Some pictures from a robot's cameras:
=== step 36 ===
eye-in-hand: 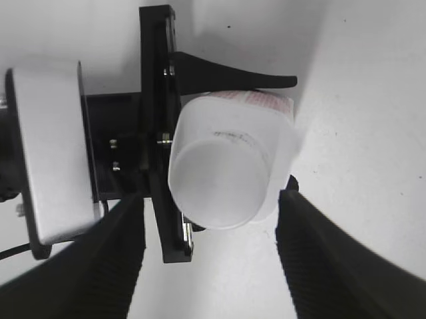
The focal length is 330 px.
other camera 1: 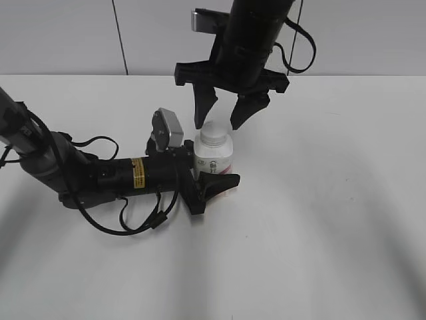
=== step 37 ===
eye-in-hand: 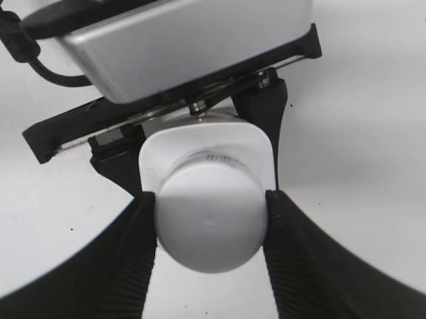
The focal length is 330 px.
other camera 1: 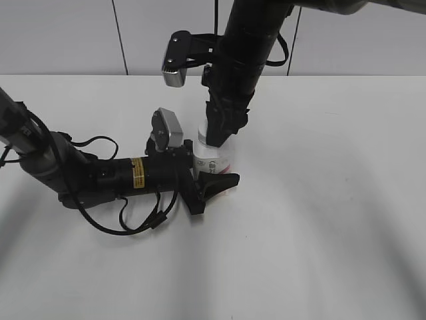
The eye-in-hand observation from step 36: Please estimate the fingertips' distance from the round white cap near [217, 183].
around 12 mm
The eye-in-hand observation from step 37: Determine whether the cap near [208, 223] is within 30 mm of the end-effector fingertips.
yes
